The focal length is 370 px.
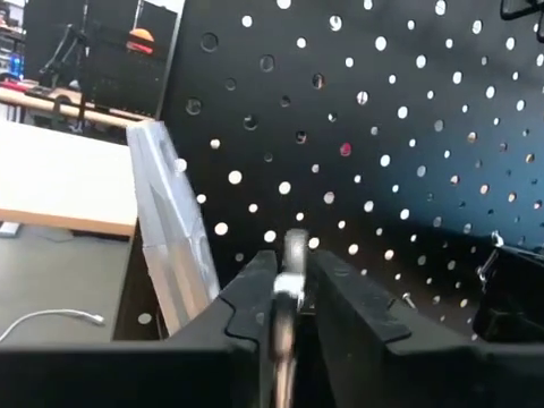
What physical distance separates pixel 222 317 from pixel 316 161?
124 millimetres

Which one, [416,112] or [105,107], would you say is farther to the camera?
[105,107]

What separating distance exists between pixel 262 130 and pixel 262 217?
0.041m

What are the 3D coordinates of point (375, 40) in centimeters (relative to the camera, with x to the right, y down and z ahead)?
(4.8, -7.6, 17.0)

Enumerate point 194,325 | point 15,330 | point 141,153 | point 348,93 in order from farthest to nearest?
point 15,330, point 348,93, point 141,153, point 194,325

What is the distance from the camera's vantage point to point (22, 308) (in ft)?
4.846

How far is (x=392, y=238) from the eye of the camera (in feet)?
0.680

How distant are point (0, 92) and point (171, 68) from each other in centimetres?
208.0

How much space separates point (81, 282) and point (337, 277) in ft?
6.390

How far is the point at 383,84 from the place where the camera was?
178 mm

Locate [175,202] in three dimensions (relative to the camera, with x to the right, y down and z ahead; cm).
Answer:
(-3.0, -0.1, 11.2)

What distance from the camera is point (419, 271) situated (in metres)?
0.221

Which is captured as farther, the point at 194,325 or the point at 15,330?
the point at 15,330

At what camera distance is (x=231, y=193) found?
6.62 inches

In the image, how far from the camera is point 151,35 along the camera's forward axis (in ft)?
7.014

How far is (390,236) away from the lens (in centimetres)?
20.6

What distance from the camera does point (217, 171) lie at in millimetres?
163
